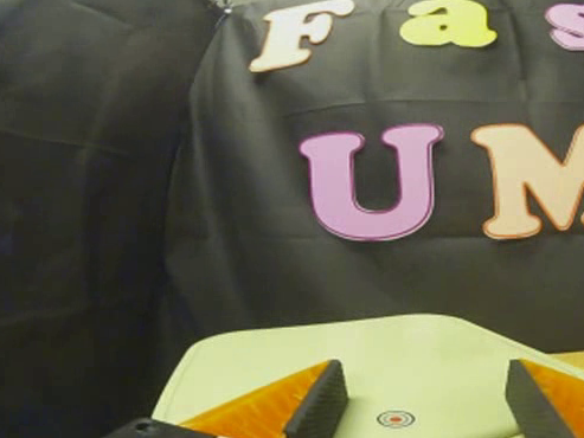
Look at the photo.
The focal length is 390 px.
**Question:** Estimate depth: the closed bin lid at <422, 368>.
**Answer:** 172 mm

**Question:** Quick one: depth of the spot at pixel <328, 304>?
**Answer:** 802 mm

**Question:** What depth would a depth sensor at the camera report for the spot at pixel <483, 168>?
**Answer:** 678 mm

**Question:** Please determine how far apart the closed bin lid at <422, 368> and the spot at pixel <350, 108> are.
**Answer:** 759 mm

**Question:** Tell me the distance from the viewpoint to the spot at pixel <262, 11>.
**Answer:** 1011 mm

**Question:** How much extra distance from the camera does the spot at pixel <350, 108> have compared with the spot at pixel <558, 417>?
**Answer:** 752 mm

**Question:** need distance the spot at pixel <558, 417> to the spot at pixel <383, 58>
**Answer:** 908 mm

